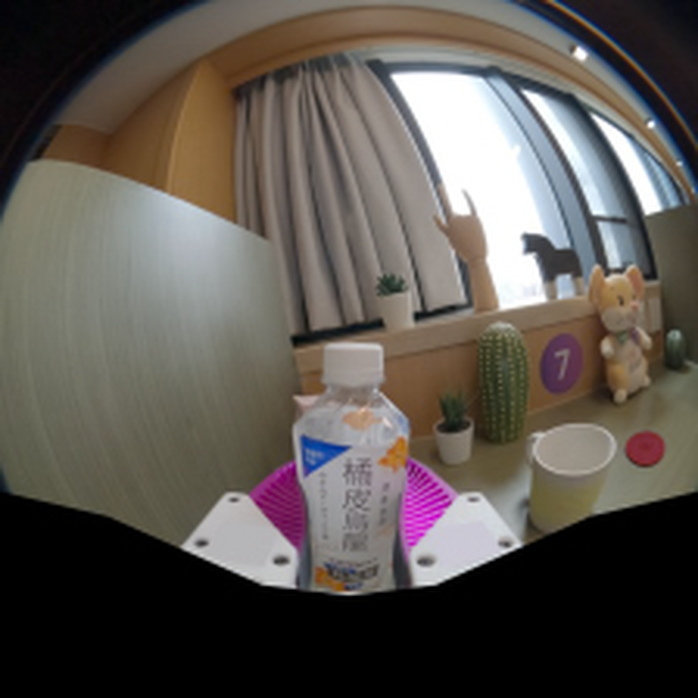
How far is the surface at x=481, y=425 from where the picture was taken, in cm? Approx. 44.0cm
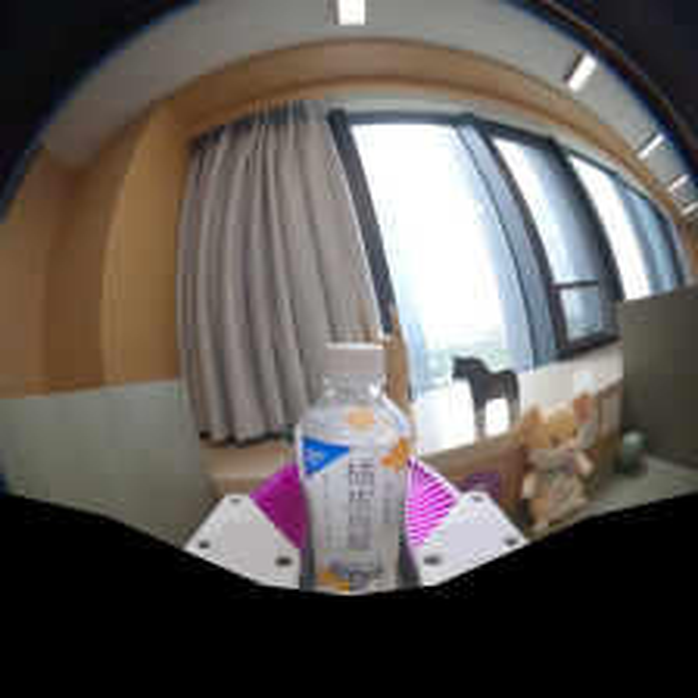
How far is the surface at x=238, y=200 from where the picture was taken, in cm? Approx. 74.5cm
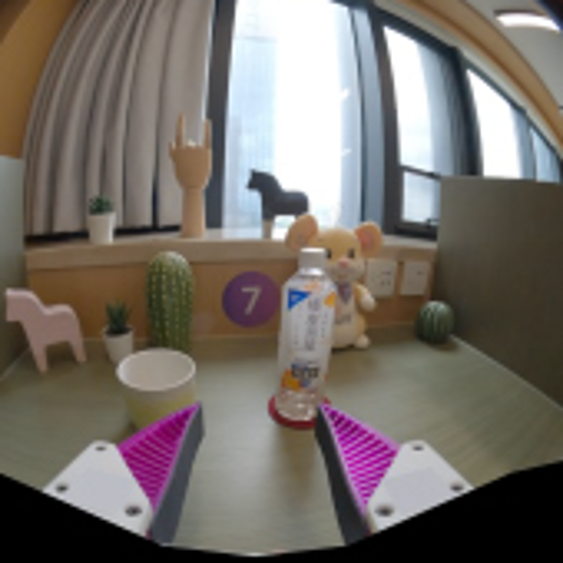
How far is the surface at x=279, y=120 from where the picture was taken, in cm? Approx. 108.9cm
